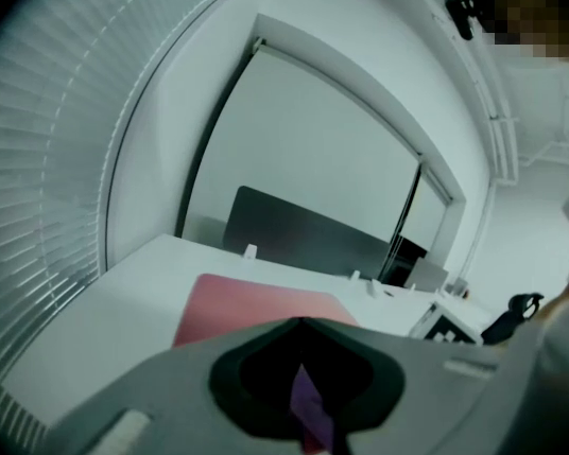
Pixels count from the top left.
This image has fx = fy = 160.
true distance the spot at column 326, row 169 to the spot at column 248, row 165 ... 390 mm
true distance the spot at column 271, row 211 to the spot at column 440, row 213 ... 1889 mm
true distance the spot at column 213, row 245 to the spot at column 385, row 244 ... 899 mm
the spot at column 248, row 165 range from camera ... 694 mm
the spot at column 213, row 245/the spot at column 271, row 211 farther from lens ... the spot at column 213, row 245
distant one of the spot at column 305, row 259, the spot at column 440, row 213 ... the spot at column 440, row 213
